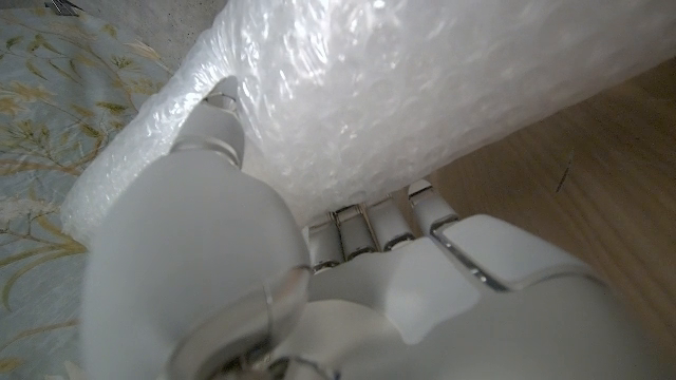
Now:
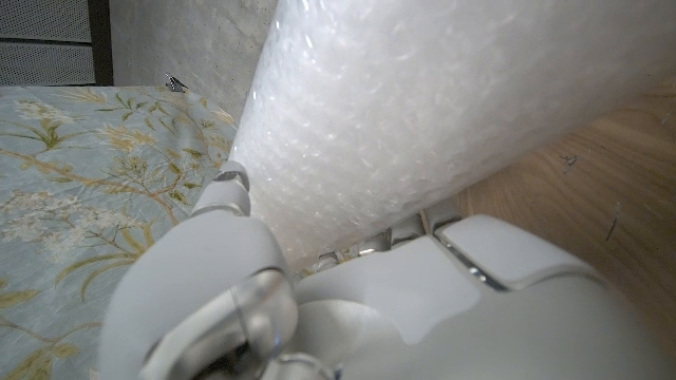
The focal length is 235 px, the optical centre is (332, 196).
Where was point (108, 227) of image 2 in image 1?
[15, 219]
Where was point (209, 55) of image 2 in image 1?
out of view
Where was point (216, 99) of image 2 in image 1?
[128, 24]
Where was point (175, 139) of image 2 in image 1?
[82, 91]
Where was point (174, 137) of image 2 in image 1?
[79, 88]
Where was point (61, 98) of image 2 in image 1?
out of view
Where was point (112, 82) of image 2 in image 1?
out of view
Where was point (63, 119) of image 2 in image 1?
out of view
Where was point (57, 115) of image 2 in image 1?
out of view
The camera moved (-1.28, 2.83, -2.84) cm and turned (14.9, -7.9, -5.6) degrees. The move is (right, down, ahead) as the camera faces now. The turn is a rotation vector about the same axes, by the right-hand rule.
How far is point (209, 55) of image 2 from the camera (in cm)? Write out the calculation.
Match in image 1: out of view, so can't triangulate
Depth ~ 98.1 cm
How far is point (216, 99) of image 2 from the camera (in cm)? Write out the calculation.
Match in image 1: (128, 24)
Lens distortion: small, but non-square pixels can throw off triangulation
Depth ~ 104.8 cm
